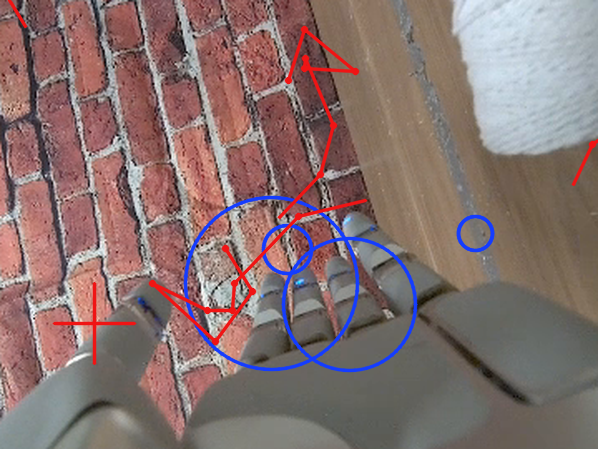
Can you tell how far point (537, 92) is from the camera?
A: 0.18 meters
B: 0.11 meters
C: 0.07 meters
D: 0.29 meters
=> B
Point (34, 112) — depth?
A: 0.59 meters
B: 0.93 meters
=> A
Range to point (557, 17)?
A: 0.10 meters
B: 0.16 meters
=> A
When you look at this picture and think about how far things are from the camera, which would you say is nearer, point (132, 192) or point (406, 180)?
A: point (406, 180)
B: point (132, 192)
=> A
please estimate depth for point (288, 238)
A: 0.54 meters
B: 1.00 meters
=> A
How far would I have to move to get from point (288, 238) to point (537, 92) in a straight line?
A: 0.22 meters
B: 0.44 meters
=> B
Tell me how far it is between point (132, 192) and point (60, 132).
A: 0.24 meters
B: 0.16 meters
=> B
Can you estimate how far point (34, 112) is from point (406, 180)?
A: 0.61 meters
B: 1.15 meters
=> A
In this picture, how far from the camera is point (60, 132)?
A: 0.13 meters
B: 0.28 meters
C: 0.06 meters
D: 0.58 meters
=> D
